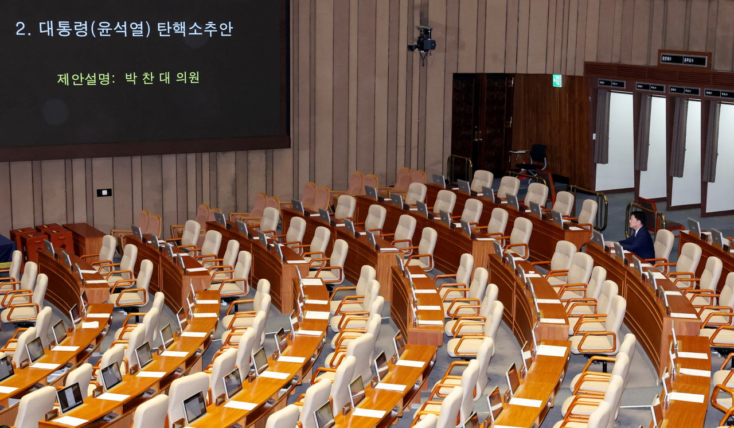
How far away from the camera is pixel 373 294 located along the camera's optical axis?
8453 mm

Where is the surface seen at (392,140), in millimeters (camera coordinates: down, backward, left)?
(-1353, -15984, -472)

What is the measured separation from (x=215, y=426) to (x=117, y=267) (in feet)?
22.6

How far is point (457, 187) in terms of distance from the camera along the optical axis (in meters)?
14.7

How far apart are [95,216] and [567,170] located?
937 cm

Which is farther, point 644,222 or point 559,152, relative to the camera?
point 559,152

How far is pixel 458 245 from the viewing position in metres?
11.0

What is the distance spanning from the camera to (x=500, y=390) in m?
7.93

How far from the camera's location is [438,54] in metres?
16.0

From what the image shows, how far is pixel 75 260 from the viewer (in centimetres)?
1053

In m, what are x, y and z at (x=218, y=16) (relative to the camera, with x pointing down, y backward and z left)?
(-3.05, -13.38, 2.31)

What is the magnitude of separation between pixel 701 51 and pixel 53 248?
36.2 feet

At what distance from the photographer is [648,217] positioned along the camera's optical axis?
12.7 m

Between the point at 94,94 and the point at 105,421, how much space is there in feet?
24.8

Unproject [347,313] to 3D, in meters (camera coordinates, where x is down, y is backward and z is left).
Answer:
(1.01, -8.73, 0.19)

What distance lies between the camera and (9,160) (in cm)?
1223

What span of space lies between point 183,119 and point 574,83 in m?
7.93

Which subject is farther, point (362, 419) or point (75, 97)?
point (75, 97)

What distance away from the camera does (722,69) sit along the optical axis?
14844mm

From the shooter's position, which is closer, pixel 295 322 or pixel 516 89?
pixel 295 322

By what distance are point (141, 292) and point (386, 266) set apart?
2840 mm

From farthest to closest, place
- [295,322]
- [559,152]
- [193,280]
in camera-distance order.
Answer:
[559,152] > [193,280] > [295,322]

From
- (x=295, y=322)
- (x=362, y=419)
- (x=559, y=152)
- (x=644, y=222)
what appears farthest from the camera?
(x=559, y=152)
